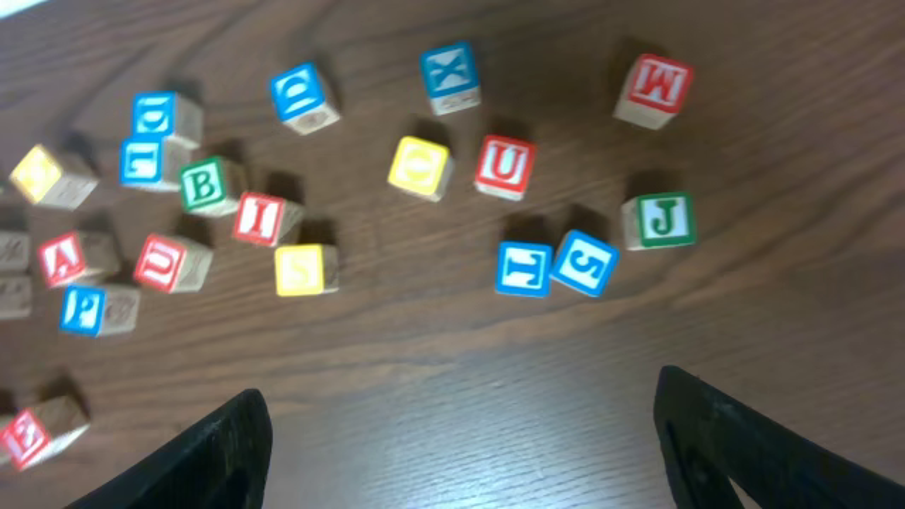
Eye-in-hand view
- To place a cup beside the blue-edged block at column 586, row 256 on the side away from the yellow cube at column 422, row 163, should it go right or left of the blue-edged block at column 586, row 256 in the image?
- right
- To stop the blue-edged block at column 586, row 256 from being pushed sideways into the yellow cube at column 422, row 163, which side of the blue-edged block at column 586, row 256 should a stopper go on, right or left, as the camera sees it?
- left
